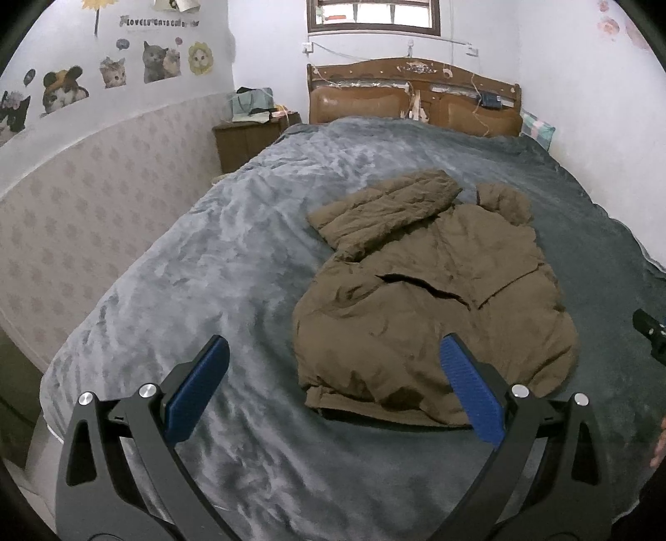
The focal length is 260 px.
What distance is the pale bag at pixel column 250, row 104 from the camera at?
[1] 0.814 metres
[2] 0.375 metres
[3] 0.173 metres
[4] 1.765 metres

[4]

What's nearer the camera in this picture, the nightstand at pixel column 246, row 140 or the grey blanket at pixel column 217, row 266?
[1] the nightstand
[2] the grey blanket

[2]

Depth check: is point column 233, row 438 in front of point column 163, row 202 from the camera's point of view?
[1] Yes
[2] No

[1]

